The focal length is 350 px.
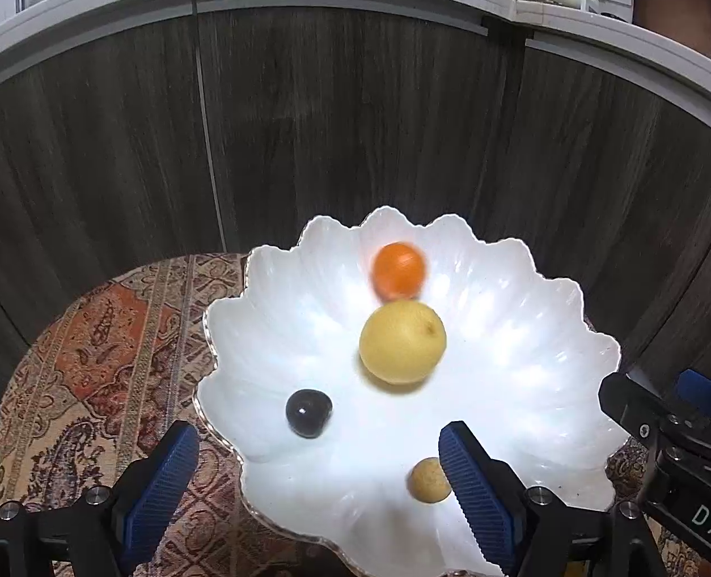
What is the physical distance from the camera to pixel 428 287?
0.989 feet

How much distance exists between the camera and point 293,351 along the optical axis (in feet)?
0.79

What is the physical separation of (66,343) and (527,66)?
67.0cm

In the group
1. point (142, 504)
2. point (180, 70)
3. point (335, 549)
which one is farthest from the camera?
point (180, 70)

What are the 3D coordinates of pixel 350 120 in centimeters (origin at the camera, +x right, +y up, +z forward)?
(-0.2, 22.5, 42.8)

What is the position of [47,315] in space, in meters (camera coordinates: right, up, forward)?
(-0.482, -0.025, 0.391)

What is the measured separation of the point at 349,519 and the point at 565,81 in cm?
53.8

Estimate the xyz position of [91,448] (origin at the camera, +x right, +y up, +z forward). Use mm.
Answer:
(-185, -108, 173)

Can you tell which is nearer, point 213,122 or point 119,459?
point 119,459

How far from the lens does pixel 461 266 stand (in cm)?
29.9

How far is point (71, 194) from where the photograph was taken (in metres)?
0.32

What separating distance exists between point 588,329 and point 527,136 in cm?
35.5

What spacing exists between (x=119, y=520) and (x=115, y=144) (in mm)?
417

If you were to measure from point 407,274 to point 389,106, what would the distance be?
0.28 metres

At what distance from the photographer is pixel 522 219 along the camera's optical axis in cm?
50.9

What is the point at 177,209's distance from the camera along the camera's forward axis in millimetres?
408

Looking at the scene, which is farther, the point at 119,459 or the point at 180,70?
the point at 180,70

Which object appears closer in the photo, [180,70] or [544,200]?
[180,70]

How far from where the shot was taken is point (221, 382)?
0.17 metres

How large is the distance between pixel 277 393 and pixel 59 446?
17.7cm

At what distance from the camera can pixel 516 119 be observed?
460mm

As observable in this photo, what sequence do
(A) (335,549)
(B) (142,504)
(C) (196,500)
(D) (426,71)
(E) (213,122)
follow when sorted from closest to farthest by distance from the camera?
(B) (142,504), (A) (335,549), (C) (196,500), (E) (213,122), (D) (426,71)

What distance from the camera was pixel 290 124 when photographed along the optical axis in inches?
15.81
